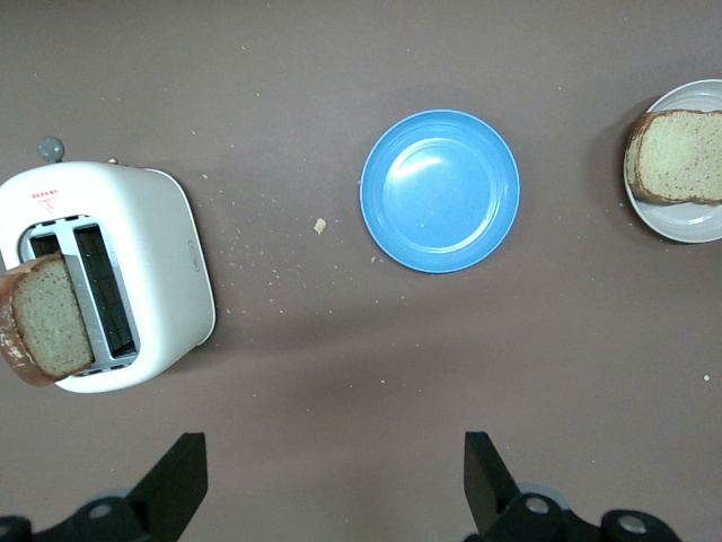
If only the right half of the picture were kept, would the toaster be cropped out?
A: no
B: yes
B
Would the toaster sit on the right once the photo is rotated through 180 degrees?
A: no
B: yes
B
